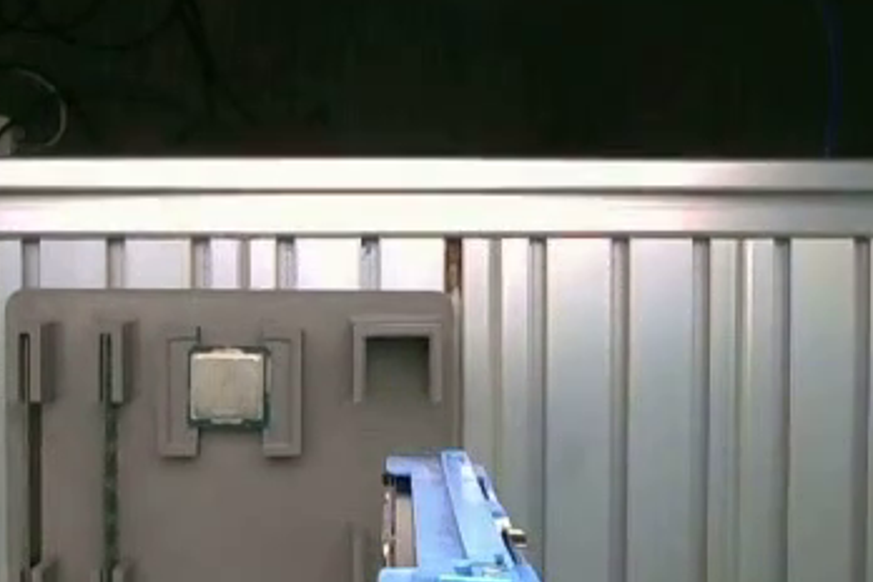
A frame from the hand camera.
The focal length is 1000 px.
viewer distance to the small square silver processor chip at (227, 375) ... 0.45 meters
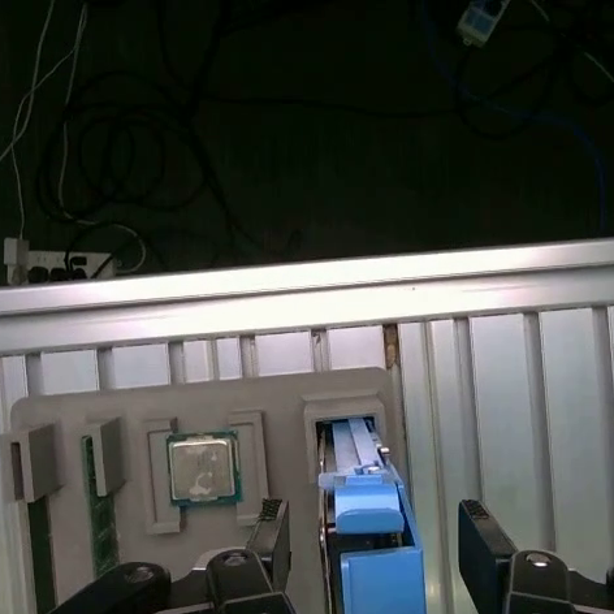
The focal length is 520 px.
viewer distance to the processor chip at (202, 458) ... 0.27 meters
